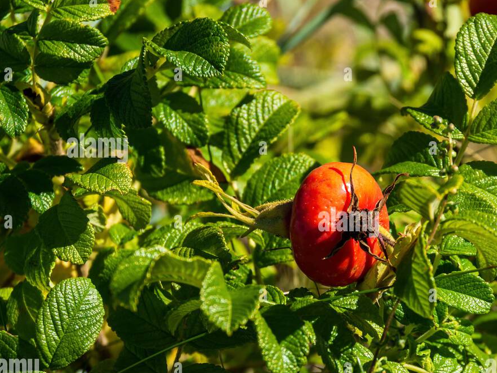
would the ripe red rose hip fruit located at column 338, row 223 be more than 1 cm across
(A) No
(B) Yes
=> B
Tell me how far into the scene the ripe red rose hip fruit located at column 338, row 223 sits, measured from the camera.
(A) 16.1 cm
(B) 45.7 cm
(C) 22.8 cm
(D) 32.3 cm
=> C
